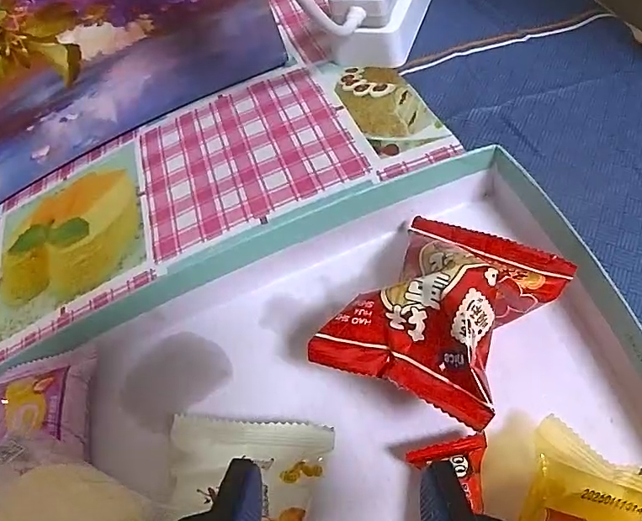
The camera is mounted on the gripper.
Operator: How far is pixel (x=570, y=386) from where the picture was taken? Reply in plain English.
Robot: Depth: 18.1 cm.
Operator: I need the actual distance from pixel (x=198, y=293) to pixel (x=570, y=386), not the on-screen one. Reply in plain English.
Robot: That's roughly 16.6 cm.
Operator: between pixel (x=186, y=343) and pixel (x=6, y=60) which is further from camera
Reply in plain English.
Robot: The more distant is pixel (x=6, y=60).
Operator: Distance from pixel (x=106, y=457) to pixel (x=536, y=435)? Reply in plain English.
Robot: 18.1 cm
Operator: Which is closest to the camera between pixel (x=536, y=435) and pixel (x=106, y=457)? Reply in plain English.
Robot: Pixel (x=536, y=435), by the look of it.
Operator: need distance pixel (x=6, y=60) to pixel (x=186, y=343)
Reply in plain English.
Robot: My estimate is 24.1 cm.
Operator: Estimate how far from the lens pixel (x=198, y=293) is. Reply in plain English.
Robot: Maybe 23.2 cm.
